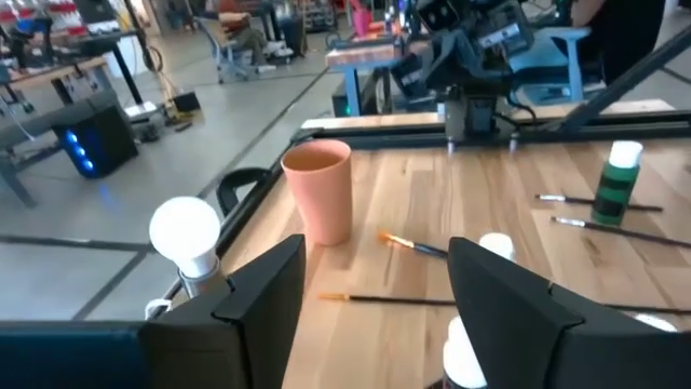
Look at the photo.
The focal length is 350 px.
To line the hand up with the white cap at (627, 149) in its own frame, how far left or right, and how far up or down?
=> Right: 29.6 centimetres, down: 2.5 centimetres.
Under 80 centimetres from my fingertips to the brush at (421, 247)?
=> Yes.
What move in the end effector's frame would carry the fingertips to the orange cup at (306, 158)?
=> Left: 6.5 centimetres, down: 5.2 centimetres, forward: 34.7 centimetres.
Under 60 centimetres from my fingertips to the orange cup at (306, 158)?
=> Yes.
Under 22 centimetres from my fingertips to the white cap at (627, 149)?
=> No.
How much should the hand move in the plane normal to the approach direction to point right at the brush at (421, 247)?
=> Right: 8.1 centimetres, down: 15.3 centimetres.
